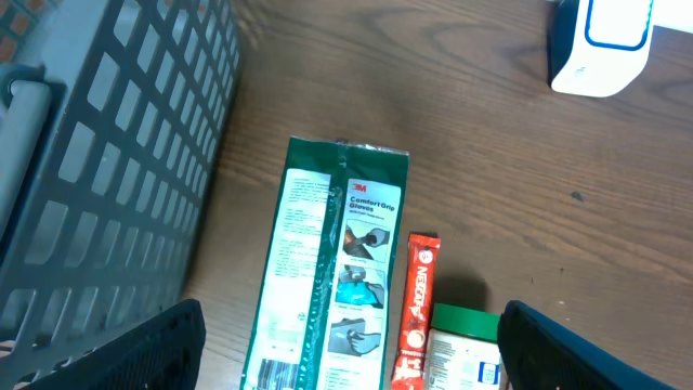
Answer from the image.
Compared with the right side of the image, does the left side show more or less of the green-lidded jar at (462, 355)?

less

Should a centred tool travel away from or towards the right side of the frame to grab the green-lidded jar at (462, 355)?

towards

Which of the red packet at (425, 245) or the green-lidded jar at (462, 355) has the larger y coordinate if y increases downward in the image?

the green-lidded jar

